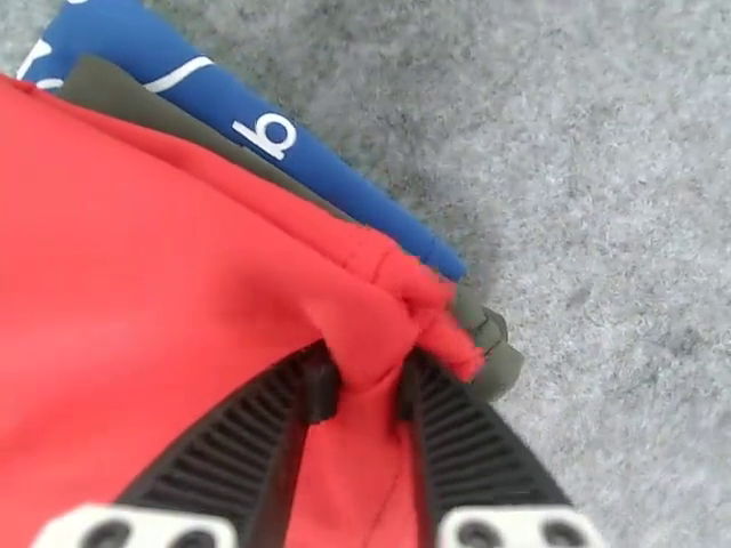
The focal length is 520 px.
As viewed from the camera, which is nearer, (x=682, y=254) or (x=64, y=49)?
(x=64, y=49)

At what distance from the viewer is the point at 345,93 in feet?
0.635

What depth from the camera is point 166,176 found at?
12.4cm

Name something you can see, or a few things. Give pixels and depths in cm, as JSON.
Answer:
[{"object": "olive-green cloth shirt", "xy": [486, 336], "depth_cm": 16.3}, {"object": "folded red fabric shirt", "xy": [173, 287], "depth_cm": 13.0}]

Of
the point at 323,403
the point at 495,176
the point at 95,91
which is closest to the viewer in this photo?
the point at 323,403

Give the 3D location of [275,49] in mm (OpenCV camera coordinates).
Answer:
(-31, -80, 190)

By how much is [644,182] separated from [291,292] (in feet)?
0.504

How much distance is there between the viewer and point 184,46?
0.172 metres

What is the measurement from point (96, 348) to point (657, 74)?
8.41 inches

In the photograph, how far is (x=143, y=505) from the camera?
0.253 ft

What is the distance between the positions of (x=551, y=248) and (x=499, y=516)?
0.149 metres

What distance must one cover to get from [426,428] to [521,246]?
12.4 cm

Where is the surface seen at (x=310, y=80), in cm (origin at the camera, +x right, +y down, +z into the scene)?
(-1.9, -7.0, 19.2)

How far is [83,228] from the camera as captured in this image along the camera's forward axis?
0.419ft

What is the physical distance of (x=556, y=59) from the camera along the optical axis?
194 mm

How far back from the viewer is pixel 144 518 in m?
0.071

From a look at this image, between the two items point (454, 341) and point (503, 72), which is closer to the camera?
point (454, 341)

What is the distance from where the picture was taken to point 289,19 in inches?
7.39
